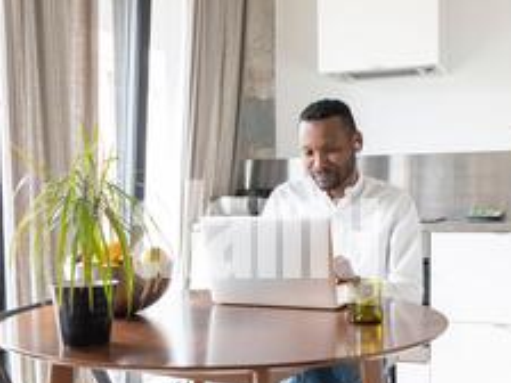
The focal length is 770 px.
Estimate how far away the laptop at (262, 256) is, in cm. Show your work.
Edges: (202, 260), (333, 260)
Real size ≈ 29.3 cm
Size in pixels = 333 - 202 = 131 px
Distance from the camera = focal length · real size / size in pixels = 770 · 29.3 / 131 = 172.2 cm
